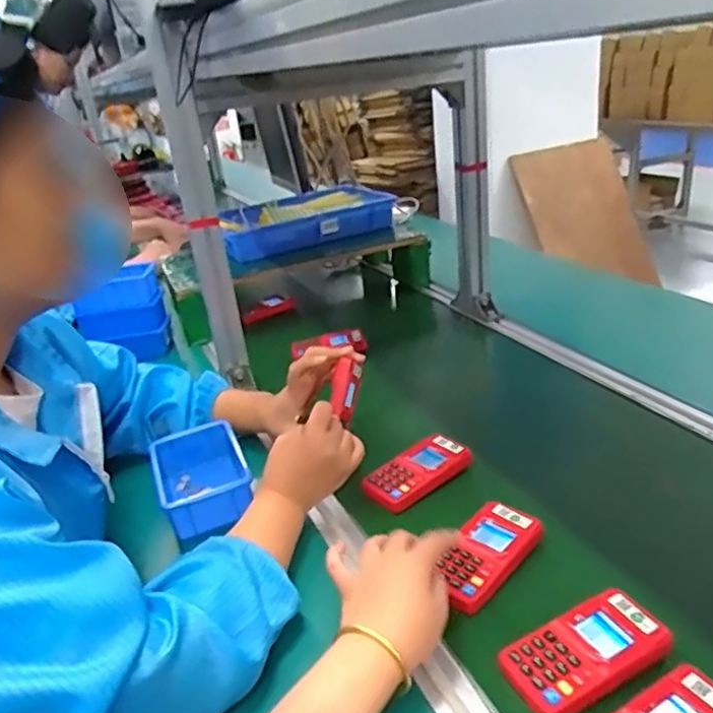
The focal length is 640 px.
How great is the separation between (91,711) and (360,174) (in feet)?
8.388

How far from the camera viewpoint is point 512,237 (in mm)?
2373

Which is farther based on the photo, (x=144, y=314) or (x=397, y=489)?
(x=144, y=314)

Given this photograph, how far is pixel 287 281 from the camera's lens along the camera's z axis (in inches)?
57.30

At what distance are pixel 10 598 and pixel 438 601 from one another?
298 mm

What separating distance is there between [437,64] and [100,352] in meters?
0.624

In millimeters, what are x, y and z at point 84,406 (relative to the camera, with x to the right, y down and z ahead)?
(-261, 48, 615)

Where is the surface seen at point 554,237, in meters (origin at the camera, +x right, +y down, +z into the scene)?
(0.779, -0.470, 2.527)

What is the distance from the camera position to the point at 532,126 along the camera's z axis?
2.225 meters

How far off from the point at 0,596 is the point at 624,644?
44.0 cm

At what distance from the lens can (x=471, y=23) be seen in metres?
0.891

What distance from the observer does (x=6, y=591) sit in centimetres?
41.1

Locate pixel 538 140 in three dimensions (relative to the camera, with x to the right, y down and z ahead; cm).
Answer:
(64.9, -76.8, 228.6)

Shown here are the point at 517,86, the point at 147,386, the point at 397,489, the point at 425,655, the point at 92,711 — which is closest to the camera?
the point at 92,711

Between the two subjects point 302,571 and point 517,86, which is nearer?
point 302,571

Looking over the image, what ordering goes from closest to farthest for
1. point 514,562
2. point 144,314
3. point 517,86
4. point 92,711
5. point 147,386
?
point 92,711 → point 514,562 → point 147,386 → point 144,314 → point 517,86

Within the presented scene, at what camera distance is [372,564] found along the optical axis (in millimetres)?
519

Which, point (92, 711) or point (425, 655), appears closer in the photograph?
point (92, 711)

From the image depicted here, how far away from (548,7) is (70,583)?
2.954 feet

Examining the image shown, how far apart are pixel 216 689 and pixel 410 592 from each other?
160 mm

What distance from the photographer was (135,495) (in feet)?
2.528

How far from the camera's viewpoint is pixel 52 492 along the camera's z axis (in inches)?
22.66

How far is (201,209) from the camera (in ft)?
2.858
